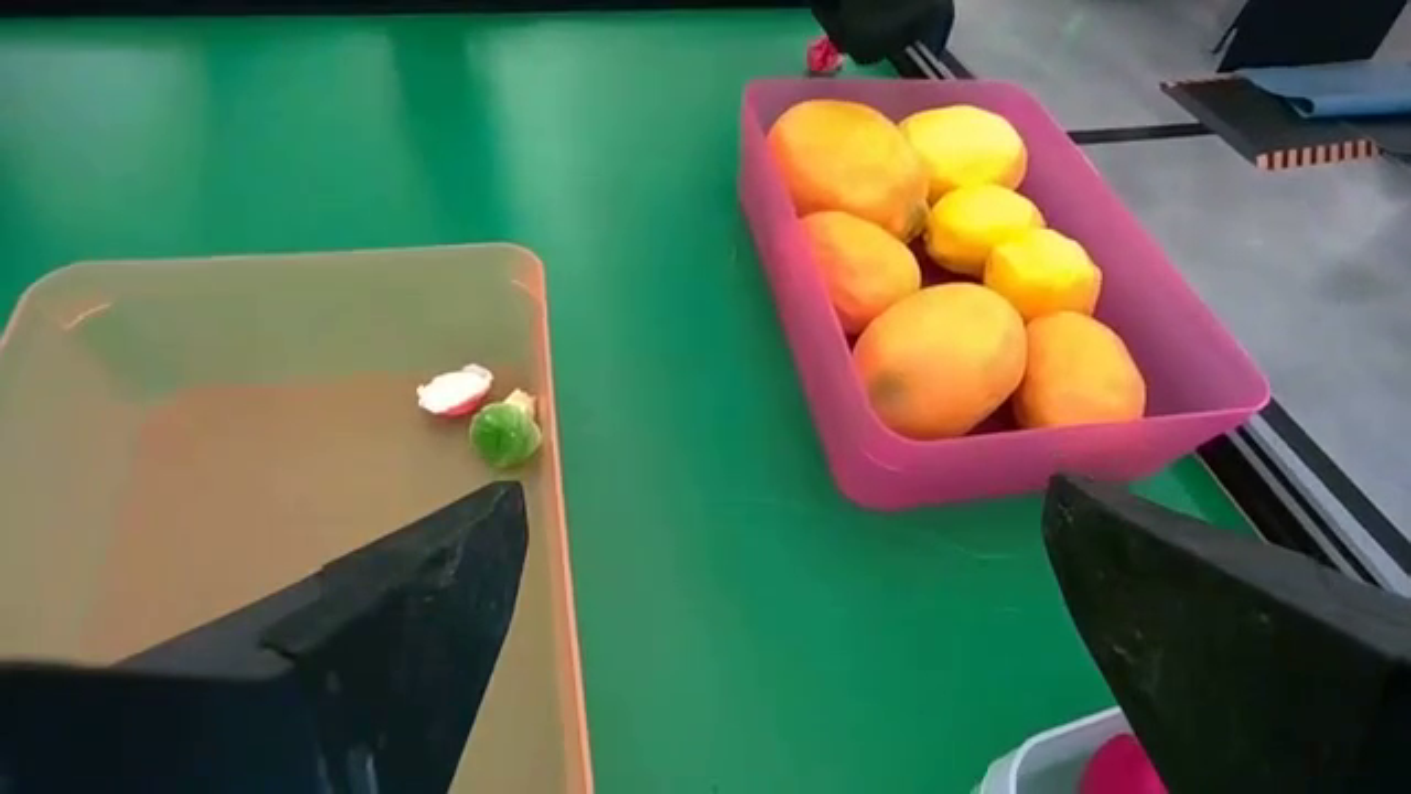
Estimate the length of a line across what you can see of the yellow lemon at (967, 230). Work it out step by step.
Actual size ≈ 5.9 cm
Opposite edges: (935, 257), (1015, 192)
Apparent size = √((1015 − 935)² + (257 − 192)²) = 103 px
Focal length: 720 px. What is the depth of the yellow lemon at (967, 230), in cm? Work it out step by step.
Distance = focal length × actual size / apparent size = 720 × 5.9 / 103 = 41.2 cm
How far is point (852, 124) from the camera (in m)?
0.388
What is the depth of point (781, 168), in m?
0.388
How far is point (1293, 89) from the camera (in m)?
2.438
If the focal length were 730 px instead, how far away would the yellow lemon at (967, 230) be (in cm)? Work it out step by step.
Distance = focal length × actual size / apparent size = 730 × 5.9 / 103 = 41.8 cm
